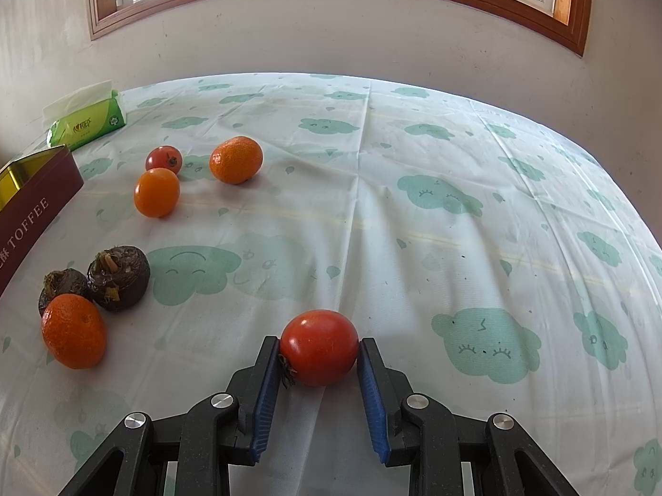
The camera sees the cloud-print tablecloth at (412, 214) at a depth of 0.191m.
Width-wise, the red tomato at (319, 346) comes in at 0.031m.
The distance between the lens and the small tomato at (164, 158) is 0.206m.
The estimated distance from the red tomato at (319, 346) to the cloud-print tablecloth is 0.126m.
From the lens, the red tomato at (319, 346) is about 0.106m away.
